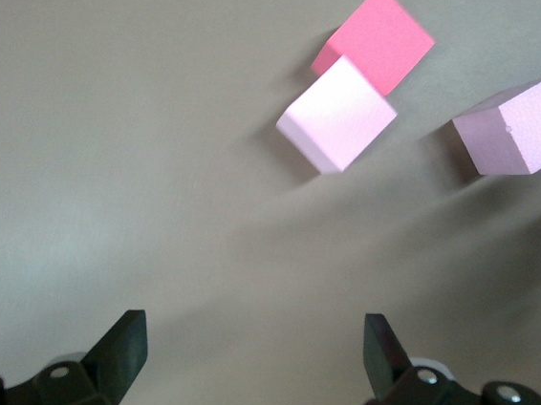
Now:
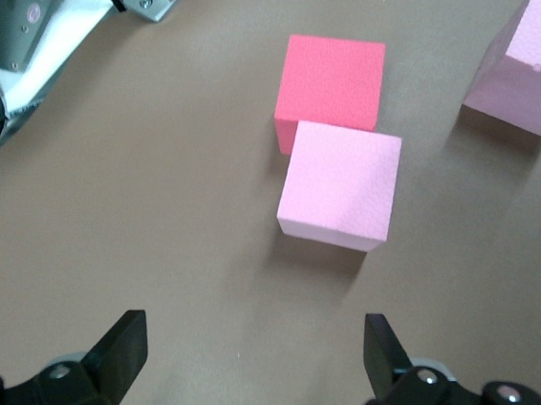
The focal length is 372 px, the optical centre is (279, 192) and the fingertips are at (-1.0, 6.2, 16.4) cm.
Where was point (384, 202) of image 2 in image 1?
[357, 148]
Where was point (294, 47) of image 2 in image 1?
out of view
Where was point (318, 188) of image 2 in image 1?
[324, 111]
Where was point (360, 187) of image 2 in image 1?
[350, 128]
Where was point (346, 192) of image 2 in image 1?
[339, 125]
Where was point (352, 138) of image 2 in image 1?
[368, 92]
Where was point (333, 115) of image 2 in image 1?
[366, 67]
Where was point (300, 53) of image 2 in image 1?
[376, 5]
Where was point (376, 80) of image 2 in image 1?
[410, 63]
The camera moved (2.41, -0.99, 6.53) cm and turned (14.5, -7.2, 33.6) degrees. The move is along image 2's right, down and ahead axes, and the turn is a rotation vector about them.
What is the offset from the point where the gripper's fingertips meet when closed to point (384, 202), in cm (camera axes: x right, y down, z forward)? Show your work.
In image 1: (357, 148)
Lens distortion: small, but the point shifts too little to triangulate reliably
Depth ≈ 20.4 cm
Right of the camera = (x - centre x) × depth / focal length = (384 - 279) × 20.4 / 372 = 5.8 cm
Down from the camera = (y - centre y) × depth / focal length = (202 - 192) × 20.4 / 372 = 0.5 cm
Offset = (right, down, depth) - fingertips = (5.8, 0.5, 20.4) - (-1.0, 6.2, 16.4) = (6.8, -5.7, 4.0) cm
If I closed now, would that point be between the fingertips? no
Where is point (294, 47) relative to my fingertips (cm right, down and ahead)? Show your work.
In image 1: out of view, so can't triangulate
Depth ≈ 23.4 cm
Right of the camera = (x - centre x) × depth / focal length = (294 - 279) × 23.4 / 372 = 0.9 cm
Down from the camera = (y - centre y) × depth / focal length = (47 - 192) × 23.4 / 372 = -9.1 cm
Offset = (right, down, depth) - fingertips = (0.9, -9.1, 23.4) - (-1.0, 6.2, 16.4) = (1.9, -15.3, 7.0) cm
If I closed now, would that point be between the fingertips? no
